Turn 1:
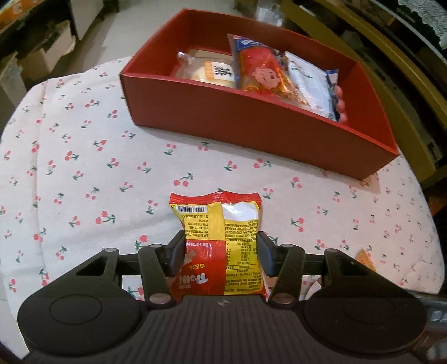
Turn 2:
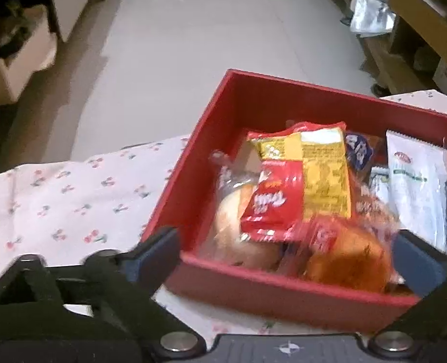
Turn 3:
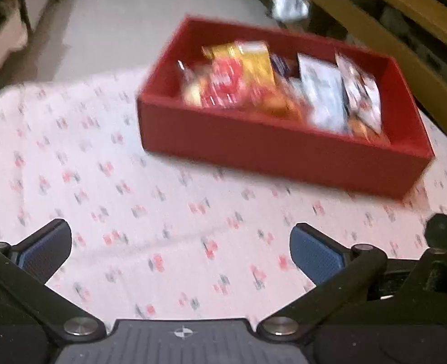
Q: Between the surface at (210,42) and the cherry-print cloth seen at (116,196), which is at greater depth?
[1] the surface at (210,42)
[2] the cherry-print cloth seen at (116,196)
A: 1
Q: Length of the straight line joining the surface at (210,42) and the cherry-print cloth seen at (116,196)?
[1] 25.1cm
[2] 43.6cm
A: 1
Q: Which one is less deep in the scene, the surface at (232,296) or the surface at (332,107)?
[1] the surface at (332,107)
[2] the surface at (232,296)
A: 2
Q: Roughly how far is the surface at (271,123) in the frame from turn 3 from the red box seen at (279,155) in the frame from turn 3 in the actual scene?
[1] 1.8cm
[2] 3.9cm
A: 2
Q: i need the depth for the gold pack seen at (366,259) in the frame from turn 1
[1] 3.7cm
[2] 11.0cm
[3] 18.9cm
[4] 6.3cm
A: 3
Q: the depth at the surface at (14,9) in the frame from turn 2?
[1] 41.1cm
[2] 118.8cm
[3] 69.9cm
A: 3
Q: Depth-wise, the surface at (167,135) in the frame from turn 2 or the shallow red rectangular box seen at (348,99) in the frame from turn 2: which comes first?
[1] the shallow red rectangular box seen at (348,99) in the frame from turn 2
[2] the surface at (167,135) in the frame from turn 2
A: 1
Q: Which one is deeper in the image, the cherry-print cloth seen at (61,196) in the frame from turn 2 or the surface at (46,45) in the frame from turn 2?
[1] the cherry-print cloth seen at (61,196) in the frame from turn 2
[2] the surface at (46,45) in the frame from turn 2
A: 2
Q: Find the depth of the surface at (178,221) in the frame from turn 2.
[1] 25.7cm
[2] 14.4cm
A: 1
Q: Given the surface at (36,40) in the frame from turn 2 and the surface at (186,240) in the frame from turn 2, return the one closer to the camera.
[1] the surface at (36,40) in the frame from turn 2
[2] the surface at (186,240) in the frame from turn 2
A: 2
